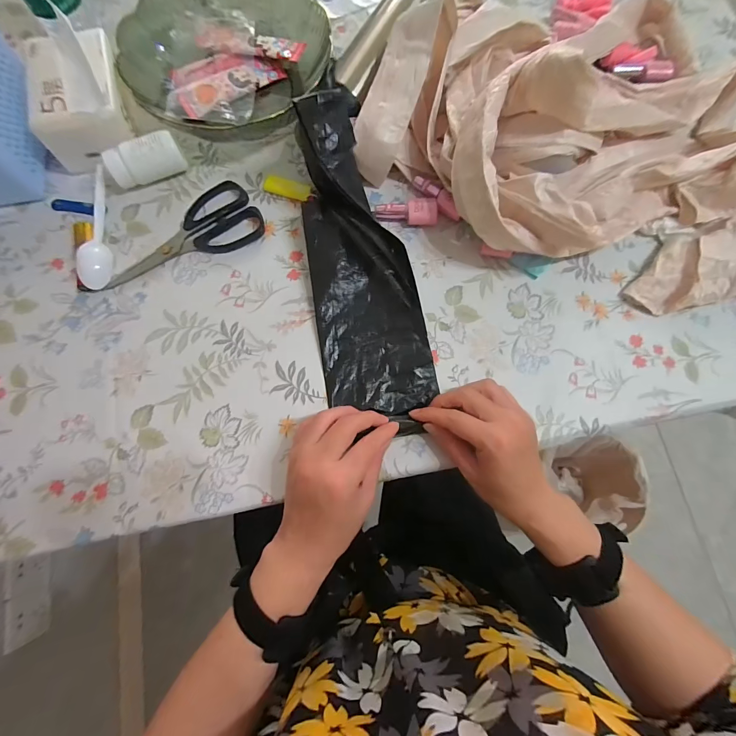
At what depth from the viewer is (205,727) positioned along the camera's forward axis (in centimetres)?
24.7

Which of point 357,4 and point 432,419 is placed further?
point 357,4

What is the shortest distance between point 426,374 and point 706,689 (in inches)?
12.39

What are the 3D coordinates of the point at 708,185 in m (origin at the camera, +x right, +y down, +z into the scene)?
(0.373, -0.199, 0.376)

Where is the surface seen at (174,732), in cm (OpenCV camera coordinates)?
(-13.8, 25.9, 24.5)

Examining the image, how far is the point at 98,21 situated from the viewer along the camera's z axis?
1.531 feet

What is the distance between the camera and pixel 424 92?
38.1 cm

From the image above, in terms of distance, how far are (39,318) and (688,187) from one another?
729 mm

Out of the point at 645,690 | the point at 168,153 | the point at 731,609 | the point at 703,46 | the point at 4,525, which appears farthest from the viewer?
the point at 731,609

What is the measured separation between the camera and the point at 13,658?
60.6 centimetres

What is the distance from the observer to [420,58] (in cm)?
35.5

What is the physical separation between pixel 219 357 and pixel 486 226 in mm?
301

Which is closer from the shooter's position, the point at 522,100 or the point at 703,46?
the point at 522,100

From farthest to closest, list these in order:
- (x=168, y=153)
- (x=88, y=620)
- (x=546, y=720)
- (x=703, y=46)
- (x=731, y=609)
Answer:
(x=731, y=609) → (x=88, y=620) → (x=703, y=46) → (x=168, y=153) → (x=546, y=720)

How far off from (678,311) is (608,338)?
8.8cm

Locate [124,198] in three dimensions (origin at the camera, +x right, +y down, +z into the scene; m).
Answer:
(-0.286, -0.199, 0.405)

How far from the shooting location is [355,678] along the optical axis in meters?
0.288

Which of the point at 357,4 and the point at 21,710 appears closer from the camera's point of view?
the point at 357,4

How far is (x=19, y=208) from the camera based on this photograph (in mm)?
391

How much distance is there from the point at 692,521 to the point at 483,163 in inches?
51.25

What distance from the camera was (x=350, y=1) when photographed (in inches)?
19.18

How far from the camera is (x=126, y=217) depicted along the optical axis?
399 mm

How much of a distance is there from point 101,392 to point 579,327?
505 millimetres
